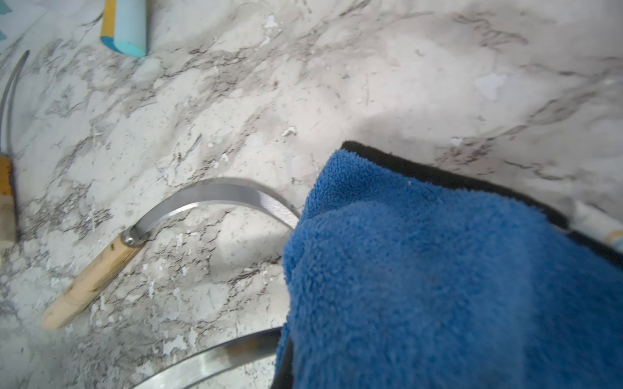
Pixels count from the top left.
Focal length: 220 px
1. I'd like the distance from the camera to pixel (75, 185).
25.5 centimeters
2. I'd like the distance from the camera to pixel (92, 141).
25.2 centimeters
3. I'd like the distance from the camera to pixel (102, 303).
21.8 centimeters
